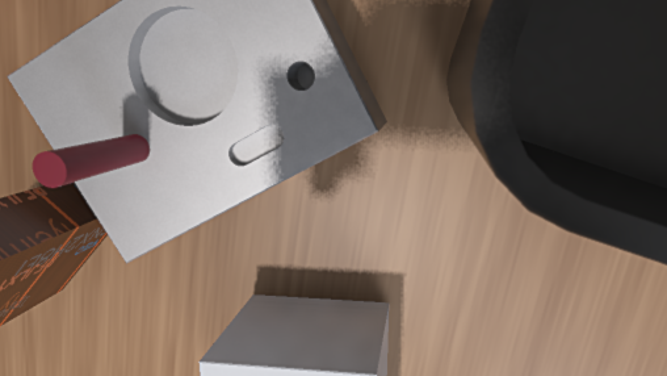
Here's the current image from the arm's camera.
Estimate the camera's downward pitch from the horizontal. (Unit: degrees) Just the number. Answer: 75
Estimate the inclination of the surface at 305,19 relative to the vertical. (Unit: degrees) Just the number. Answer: 90
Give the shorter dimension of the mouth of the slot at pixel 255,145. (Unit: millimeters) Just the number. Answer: 8
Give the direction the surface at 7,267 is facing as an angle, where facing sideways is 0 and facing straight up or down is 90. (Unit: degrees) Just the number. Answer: 0
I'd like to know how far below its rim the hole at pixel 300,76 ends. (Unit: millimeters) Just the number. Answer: 14
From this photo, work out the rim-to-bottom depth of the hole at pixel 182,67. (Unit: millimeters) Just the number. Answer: 7
